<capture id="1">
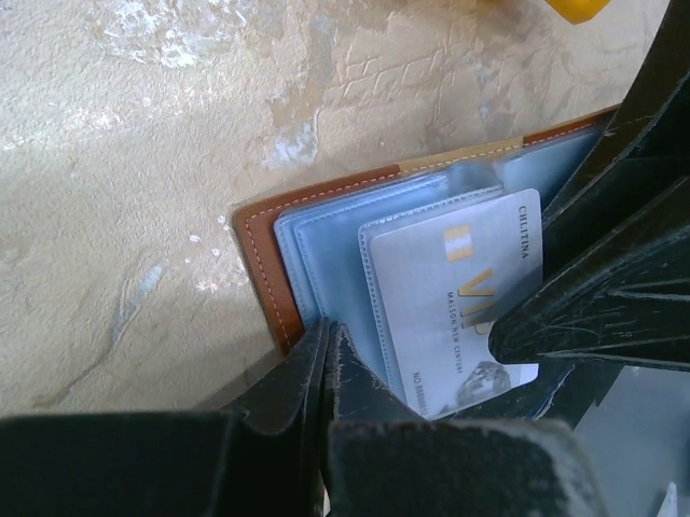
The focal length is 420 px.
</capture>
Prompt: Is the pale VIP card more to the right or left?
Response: right

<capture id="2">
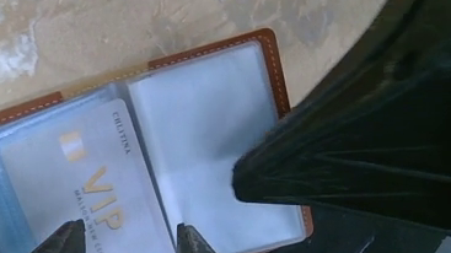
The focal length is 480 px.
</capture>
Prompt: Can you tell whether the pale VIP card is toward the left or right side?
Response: left

